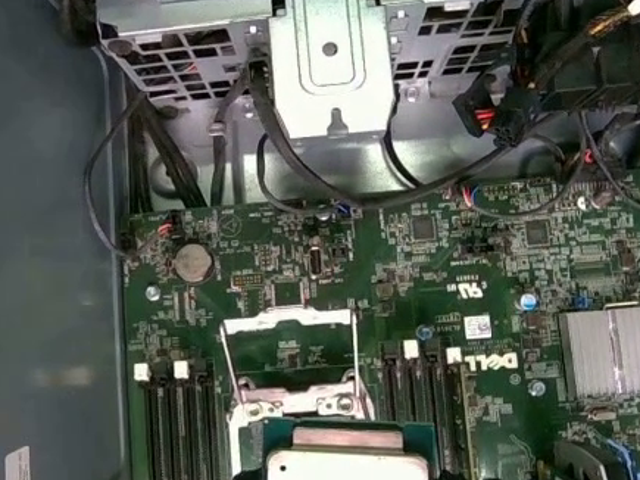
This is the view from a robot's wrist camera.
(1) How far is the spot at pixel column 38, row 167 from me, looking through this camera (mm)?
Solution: 219 mm.
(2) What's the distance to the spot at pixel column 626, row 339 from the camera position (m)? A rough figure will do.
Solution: 0.29 m.
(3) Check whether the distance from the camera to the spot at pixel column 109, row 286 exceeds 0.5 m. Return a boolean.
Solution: False
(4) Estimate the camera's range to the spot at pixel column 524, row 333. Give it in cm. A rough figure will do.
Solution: 31 cm.
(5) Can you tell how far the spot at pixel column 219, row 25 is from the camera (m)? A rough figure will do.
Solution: 0.25 m.
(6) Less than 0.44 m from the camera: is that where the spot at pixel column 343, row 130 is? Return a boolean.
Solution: True
